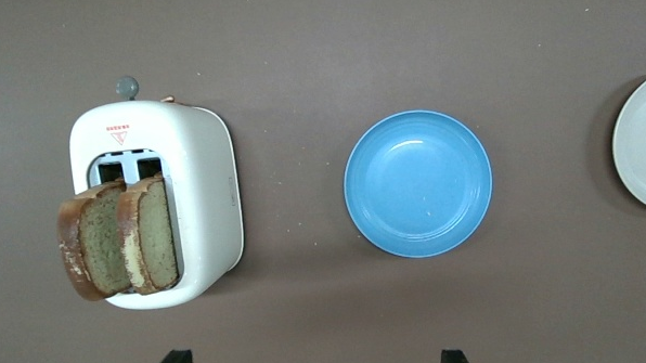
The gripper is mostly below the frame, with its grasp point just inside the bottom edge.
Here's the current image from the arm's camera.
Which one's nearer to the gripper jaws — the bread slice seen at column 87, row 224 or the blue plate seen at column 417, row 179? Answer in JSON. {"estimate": "bread slice"}
